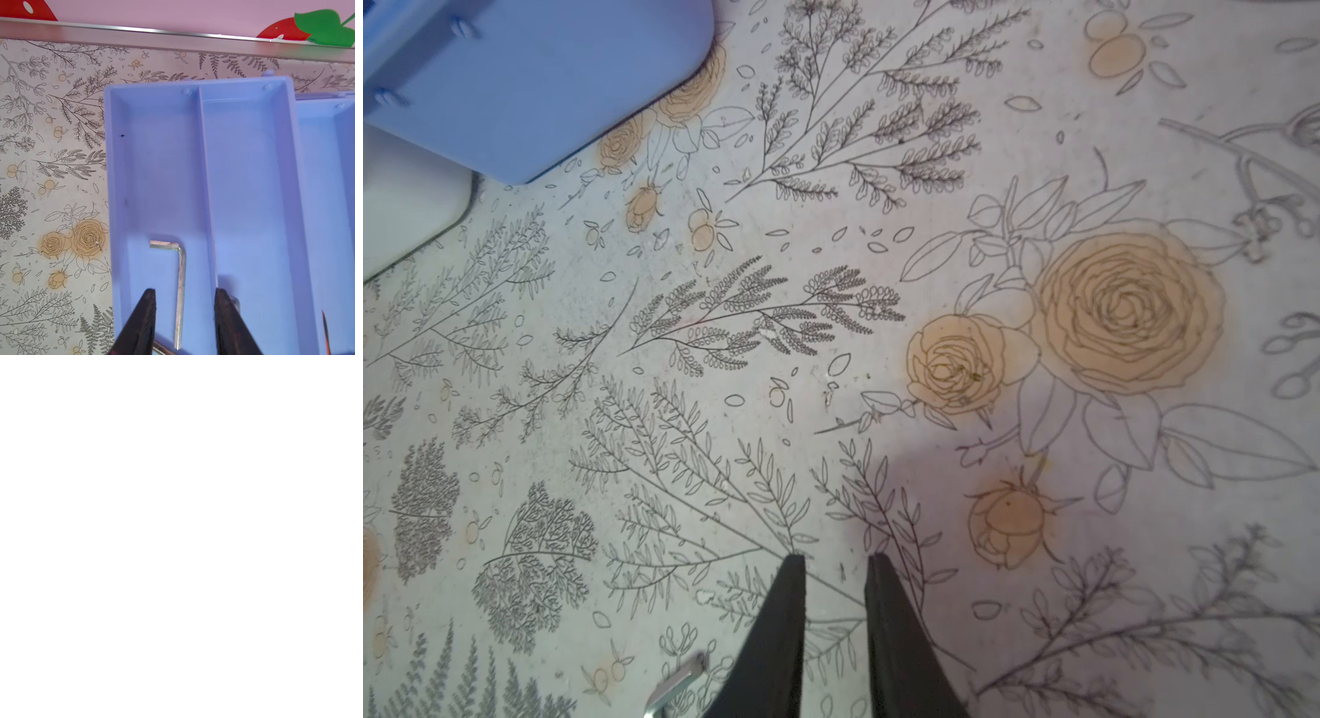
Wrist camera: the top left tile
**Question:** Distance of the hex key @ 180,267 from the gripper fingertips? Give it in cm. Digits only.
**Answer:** 4.3

